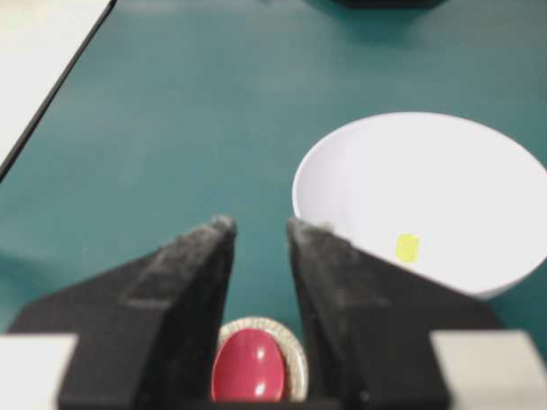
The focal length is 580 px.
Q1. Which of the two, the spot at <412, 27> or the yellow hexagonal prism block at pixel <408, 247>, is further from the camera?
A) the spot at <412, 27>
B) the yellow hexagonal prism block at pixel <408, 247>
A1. A) the spot at <412, 27>

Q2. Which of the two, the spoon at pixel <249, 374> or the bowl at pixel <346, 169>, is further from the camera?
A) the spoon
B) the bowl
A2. B) the bowl

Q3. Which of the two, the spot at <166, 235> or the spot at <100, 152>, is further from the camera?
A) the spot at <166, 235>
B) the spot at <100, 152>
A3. B) the spot at <100, 152>

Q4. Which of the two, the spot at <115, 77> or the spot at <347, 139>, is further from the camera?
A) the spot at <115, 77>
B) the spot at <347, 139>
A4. A) the spot at <115, 77>

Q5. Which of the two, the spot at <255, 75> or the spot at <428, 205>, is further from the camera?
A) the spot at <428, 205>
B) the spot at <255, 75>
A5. B) the spot at <255, 75>

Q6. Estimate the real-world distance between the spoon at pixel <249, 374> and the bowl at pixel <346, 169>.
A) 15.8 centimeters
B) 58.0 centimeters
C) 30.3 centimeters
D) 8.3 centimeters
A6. A) 15.8 centimeters

